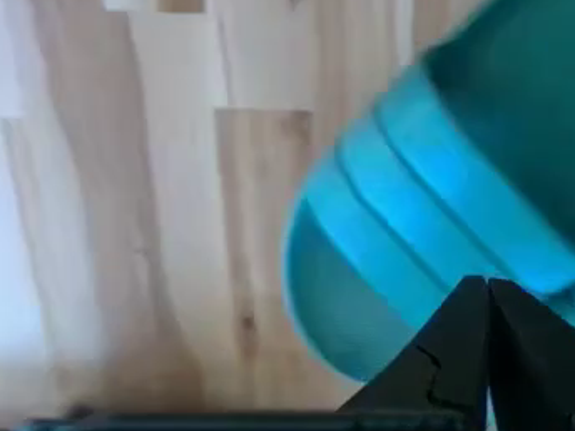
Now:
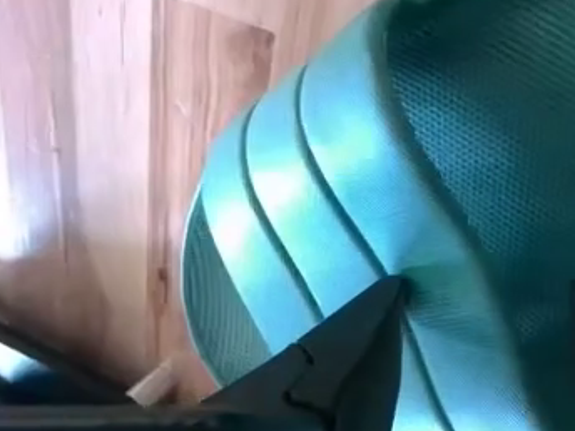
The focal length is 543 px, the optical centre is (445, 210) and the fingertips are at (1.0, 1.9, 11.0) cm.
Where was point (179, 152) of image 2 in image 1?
[251, 220]
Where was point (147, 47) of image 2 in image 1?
[214, 148]
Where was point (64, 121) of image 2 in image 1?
[146, 226]
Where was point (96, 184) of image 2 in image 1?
[179, 263]
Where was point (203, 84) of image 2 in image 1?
[262, 162]
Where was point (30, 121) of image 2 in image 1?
[116, 232]
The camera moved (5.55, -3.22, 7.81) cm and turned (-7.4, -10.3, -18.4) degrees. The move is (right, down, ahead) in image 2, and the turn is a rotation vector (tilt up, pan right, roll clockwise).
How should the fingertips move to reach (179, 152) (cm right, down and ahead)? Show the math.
In image 1: (251, 220)
Lens distortion: small
Without the rotation = (251, 220) rotated by (7.4, 10.3, 18.4) degrees = (370, 107)
Shift in x = 370 - 179 = 191 px
Pixels from centre = 370 - 445 = -75 px
Depth = (focal length · move right - pixels from centre · move ahead) / shift = (543 · 5.55 - (-75) · 7.81) / 191 = (3013.65 - (-585.75)) / 191 = 3599.4 / 191 = 18.8 cm
Right of the camera = (x - centre x) · depth / focal length = (179 - 445) · 18.8 / 543 = -9.2 cm
Down from the camera = (y - centre y) · depth / focal length = (152 - 210) · 18.8 / 543 = -2.0 cm
From the fingertips = (right, down, depth) - fingertips = (-9.2, -2.0, 18.8) - (1.0, 1.9, 11.0) = (-10.2, -3.9, 7.8) cm
Is that point where the fingertips would close? no
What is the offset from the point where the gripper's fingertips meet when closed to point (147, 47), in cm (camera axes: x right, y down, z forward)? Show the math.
In image 1: (214, 148)
Lens distortion: small
Without the rotation = (214, 148) rotated by (7.4, 10.3, 18.4) degrees = (357, 28)
Shift in x = 357 - 147 = 210 px
Pixels from centre = 357 - 445 = -88 px
Depth = (focal length · move right - pixels from centre · move ahead) / shift = (543 · 5.55 - (-88) · 7.81) / 210 = (3013.65 - (-687.28)) / 210 = 3700.93 / 210 = 17.6 cm
Right of the camera = (x - centre x) · depth / focal length = (147 - 445) · 17.6 / 543 = -9.7 cm
Down from the camera = (y - centre y) · depth / focal length = (47 - 210) · 17.6 / 543 = -5.3 cm
From the fingertips = (right, down, depth) - fingertips = (-9.7, -5.3, 17.6) - (1.0, 1.9, 11.0) = (-10.7, -7.2, 6.6) cm
Is that point where the fingertips would close? no
